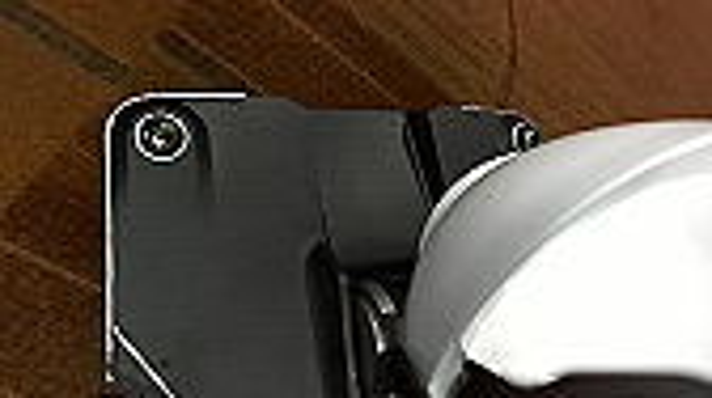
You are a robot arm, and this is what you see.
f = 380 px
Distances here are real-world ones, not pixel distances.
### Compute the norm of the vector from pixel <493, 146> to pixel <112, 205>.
0.54 m

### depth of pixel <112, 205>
0.40 m

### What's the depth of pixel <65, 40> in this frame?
0.65 m

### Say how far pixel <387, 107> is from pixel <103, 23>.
0.56 m

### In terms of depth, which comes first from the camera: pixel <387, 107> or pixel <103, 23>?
pixel <103, 23>

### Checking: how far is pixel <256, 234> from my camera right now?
0.46 m

